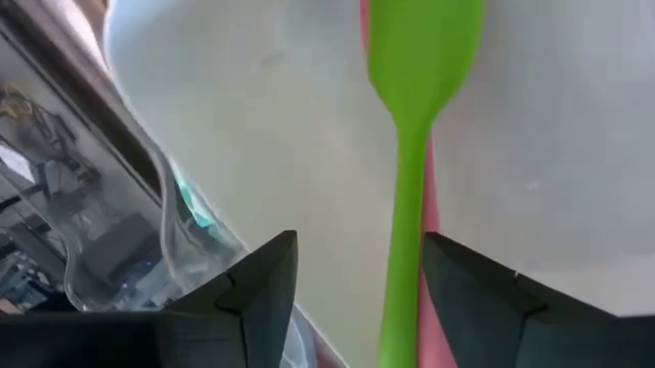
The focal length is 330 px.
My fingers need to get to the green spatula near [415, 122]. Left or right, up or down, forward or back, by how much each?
The fingertips need to go 0.7 inches right, 1.5 inches up and 0.6 inches forward.
